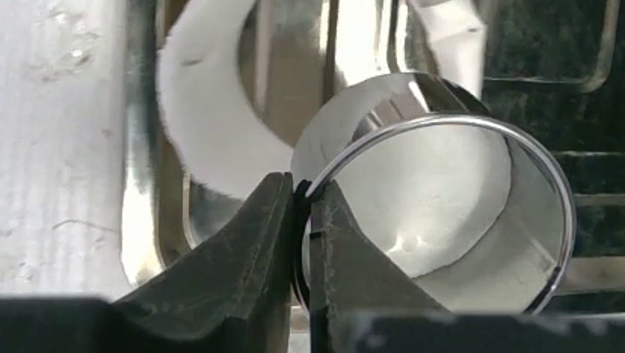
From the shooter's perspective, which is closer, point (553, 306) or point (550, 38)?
point (550, 38)

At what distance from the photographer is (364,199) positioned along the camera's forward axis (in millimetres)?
157

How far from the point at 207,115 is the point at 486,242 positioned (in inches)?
3.62

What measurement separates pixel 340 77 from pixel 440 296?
0.086 meters

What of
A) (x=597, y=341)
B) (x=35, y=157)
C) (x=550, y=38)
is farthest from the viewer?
(x=550, y=38)

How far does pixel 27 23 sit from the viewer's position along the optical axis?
0.631ft

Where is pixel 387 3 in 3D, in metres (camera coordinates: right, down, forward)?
(0.025, -0.058, 0.214)

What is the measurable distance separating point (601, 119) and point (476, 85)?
0.058 metres

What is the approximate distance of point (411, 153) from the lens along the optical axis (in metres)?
0.153

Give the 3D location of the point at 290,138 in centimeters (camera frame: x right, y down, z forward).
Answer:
(-0.7, -1.3, 21.8)

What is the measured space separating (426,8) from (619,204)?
11.5 cm

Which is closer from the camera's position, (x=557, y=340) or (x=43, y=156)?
(x=557, y=340)

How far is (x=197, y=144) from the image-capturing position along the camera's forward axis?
20.1 cm

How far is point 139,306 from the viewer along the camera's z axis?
76 millimetres

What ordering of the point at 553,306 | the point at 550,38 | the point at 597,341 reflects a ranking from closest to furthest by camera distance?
1. the point at 597,341
2. the point at 550,38
3. the point at 553,306

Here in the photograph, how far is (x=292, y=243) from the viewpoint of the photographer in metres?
0.124

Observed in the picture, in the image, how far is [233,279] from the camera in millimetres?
88

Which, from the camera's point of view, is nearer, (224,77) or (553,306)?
(224,77)

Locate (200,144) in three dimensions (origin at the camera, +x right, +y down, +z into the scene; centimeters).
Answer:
(-3.4, -1.0, 20.2)

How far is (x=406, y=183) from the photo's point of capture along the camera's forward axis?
0.156 m

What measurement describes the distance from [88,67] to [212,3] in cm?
4.3

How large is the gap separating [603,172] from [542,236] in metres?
0.122

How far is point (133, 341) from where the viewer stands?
1.65 inches
